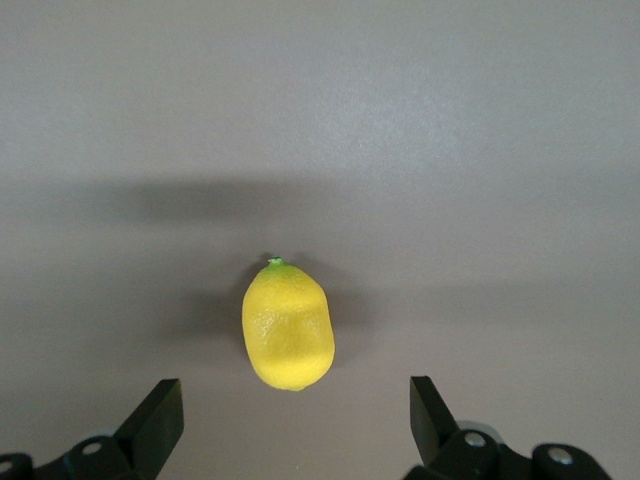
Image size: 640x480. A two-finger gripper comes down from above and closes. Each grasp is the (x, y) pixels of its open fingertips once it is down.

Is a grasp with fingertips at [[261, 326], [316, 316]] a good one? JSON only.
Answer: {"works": false, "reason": "too_narrow"}

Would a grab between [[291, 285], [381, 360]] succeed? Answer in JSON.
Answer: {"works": false, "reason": "finger_hits_object"}

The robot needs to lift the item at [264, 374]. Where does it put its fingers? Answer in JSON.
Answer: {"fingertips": [[234, 333], [344, 309]]}

